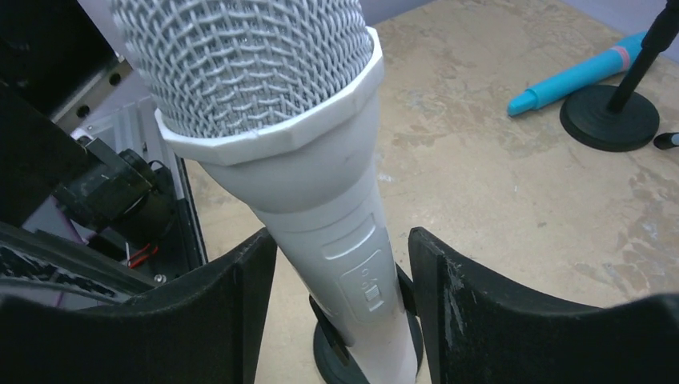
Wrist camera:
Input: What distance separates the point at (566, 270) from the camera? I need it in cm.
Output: Close to 36.0 centimeters.
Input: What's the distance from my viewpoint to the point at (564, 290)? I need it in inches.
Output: About 13.7 inches from the camera.
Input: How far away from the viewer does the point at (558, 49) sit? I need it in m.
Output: It's roughly 0.543 meters from the lens.
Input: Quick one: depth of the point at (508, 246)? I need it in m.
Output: Roughly 0.383 meters from the viewpoint.
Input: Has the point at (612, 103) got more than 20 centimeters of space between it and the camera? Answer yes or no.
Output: Yes
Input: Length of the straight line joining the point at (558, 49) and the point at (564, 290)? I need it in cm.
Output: 39.9 centimeters
